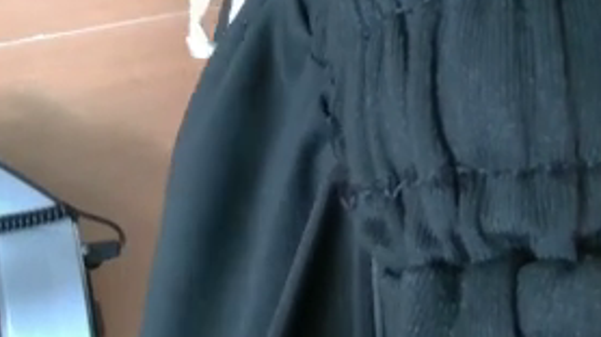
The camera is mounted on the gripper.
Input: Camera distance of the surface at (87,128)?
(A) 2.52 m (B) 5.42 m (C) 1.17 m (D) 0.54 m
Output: C
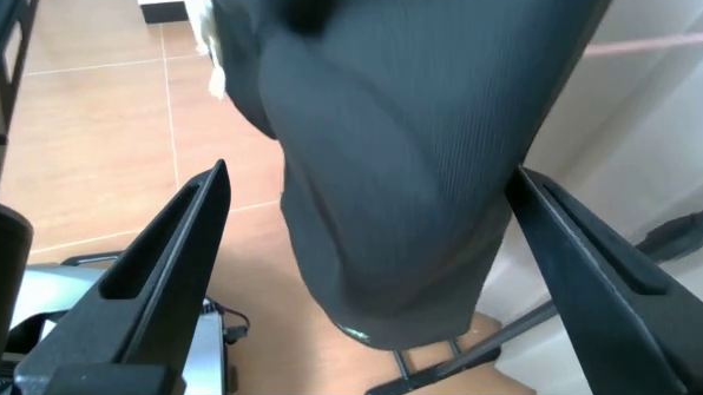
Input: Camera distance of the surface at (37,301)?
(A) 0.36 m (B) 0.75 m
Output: B
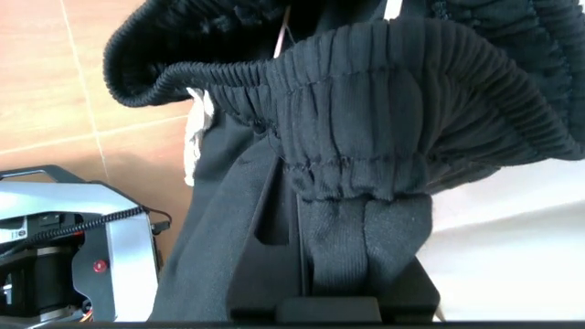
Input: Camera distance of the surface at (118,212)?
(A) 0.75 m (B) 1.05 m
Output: A
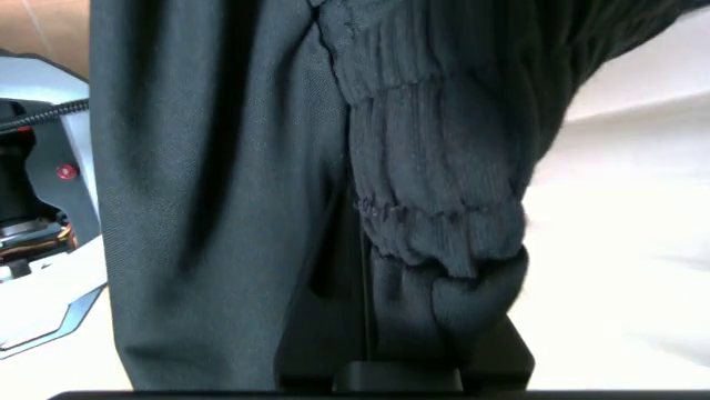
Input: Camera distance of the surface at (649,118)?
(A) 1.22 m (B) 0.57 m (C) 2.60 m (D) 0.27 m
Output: B
